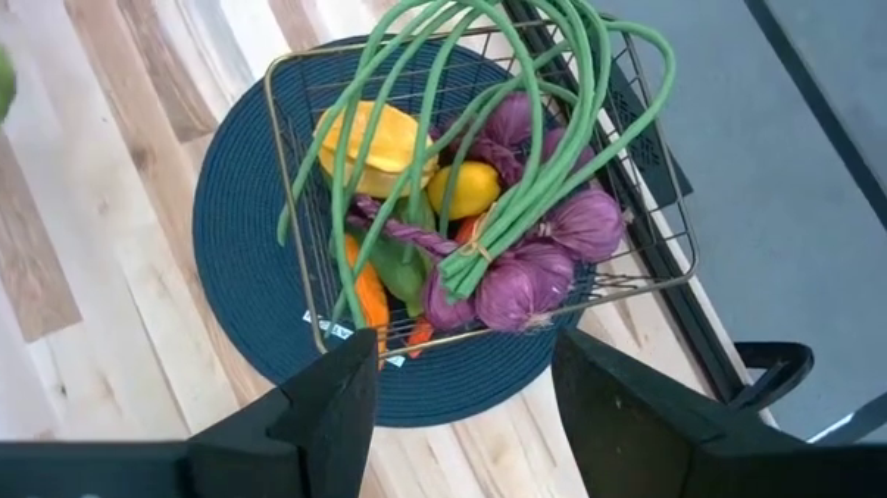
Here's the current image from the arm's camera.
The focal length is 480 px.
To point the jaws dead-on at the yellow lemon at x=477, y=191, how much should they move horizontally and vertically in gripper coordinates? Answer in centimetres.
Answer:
3.7 centimetres right, 2.8 centimetres down
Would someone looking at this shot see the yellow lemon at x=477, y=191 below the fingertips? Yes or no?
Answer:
no
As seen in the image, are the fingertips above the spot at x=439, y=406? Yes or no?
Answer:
yes
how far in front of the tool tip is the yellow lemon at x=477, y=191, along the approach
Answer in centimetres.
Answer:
approximately 30.7 centimetres
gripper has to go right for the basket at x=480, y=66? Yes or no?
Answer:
yes
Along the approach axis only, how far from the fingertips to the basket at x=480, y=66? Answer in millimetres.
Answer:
approximately 429 millimetres
